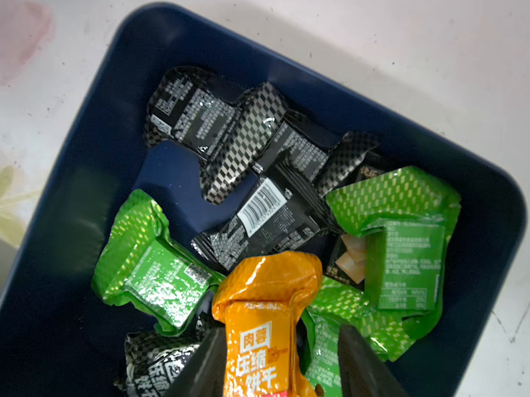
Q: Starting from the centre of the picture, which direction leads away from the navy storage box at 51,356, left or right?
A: right
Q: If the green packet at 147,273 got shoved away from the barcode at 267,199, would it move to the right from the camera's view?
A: no
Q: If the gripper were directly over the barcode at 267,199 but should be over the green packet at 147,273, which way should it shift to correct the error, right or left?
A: left
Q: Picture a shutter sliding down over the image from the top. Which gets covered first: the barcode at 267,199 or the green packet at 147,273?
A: the barcode
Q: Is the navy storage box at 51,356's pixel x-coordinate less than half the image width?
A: yes
